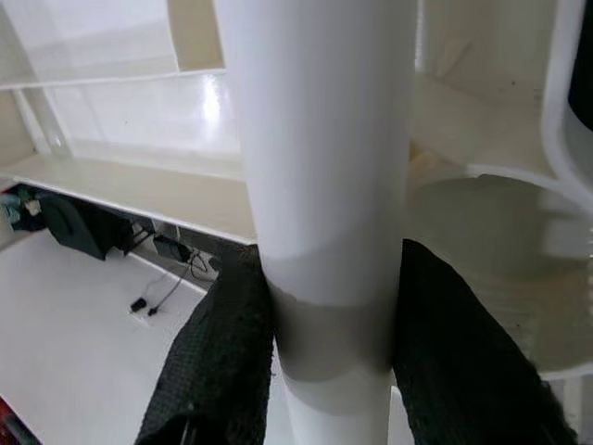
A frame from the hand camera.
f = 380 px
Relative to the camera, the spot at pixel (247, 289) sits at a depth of 7.4 cm.
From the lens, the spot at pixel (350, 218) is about 6.3 cm away.
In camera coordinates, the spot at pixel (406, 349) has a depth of 7.2 cm.
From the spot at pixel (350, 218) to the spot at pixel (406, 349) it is 2.9 cm.
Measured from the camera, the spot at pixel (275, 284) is 7.5 cm away.
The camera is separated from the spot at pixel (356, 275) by 6.8 cm.
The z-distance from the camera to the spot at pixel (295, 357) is 8.3 cm.
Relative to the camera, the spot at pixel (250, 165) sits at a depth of 6.7 cm.
